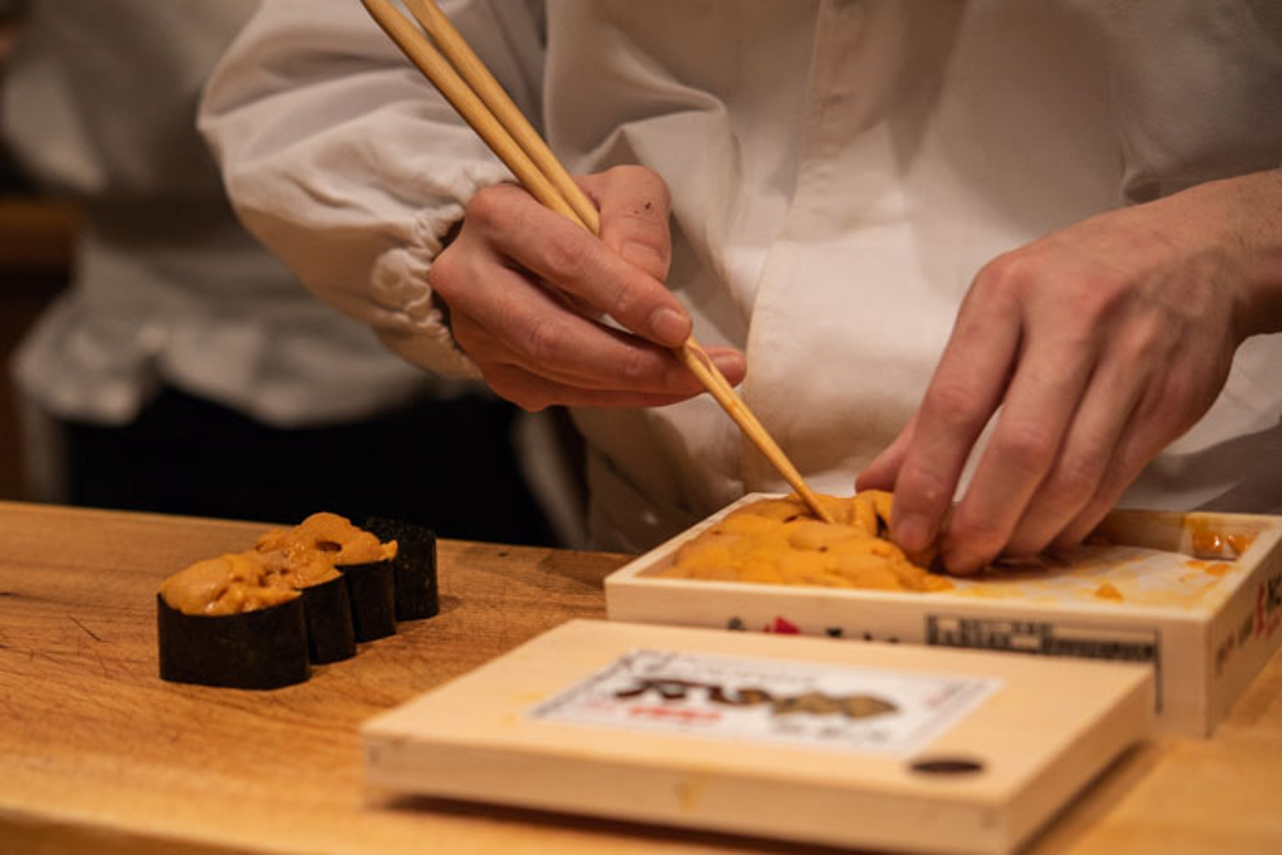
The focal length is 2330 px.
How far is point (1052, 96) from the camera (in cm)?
84.3
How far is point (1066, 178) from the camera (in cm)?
85.3
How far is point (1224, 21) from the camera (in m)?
0.797
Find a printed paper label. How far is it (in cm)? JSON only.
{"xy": [770, 702], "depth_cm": 63.5}
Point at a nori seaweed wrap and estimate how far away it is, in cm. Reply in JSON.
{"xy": [231, 627], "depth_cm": 72.4}
